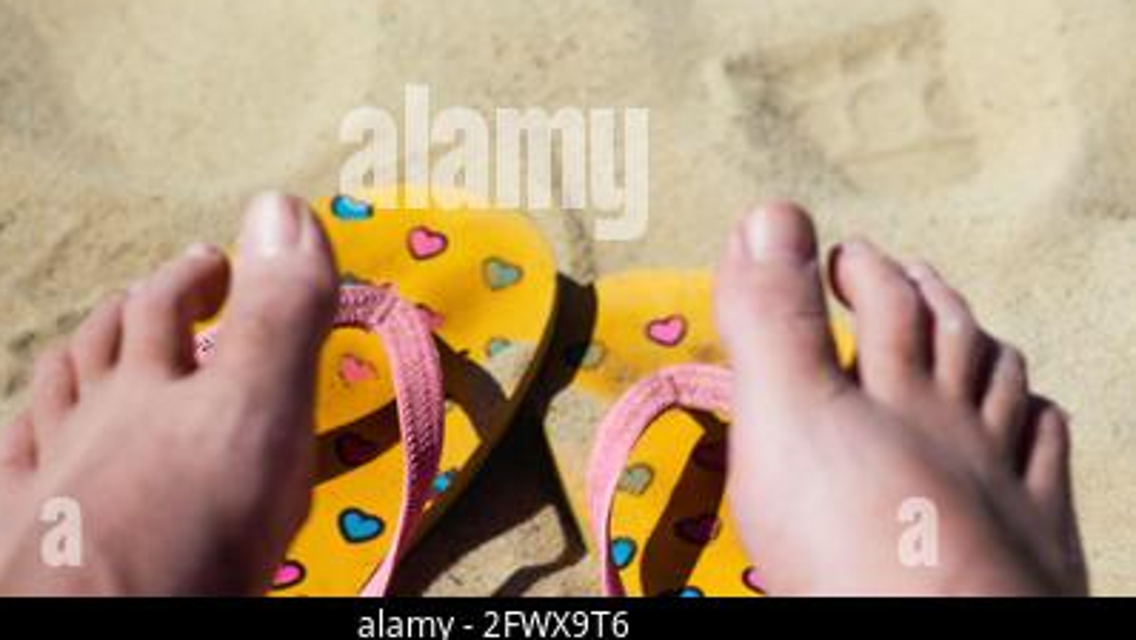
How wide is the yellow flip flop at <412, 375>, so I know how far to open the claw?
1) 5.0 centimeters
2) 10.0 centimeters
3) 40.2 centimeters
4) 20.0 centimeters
2)
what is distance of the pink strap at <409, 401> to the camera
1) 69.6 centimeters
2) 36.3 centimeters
1)
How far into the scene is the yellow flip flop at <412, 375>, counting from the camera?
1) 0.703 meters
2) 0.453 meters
1)
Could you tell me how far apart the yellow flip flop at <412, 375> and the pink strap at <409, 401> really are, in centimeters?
1.0 centimeters
